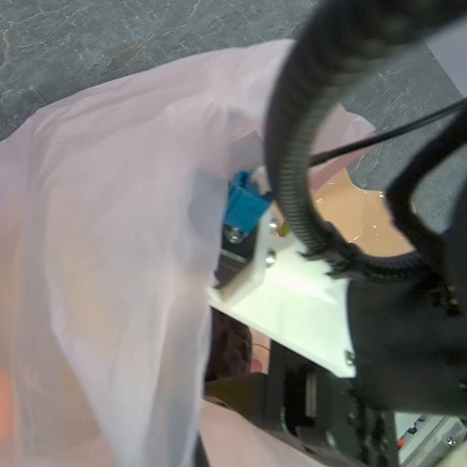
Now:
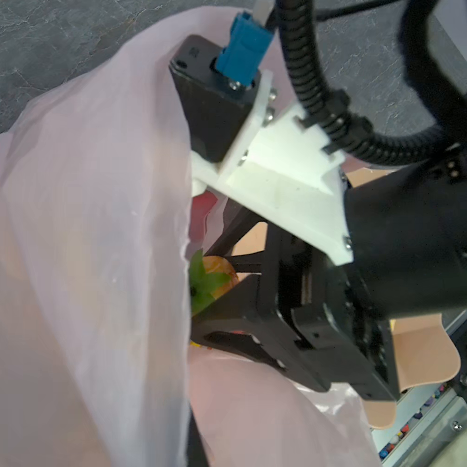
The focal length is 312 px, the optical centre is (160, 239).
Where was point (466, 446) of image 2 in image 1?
[460, 462]
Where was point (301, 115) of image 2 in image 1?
moved
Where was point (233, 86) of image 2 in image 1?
moved
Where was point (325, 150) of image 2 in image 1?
moved
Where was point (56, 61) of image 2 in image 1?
[70, 80]
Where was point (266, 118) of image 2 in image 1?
moved
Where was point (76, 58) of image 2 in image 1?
[88, 77]
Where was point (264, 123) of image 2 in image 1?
moved
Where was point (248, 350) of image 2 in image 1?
moved
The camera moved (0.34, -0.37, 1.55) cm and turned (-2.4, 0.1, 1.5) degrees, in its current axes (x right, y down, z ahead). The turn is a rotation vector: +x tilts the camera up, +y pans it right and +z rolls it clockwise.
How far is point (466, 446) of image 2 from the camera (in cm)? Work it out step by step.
Same point in image 1: (460, 462)
Lens distortion: small, but non-square pixels can throw off triangulation
Depth by eye: about 34.4 cm
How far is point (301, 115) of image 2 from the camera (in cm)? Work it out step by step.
Same point in image 1: it moved, so can't triangulate
Depth by eye: about 9.8 cm
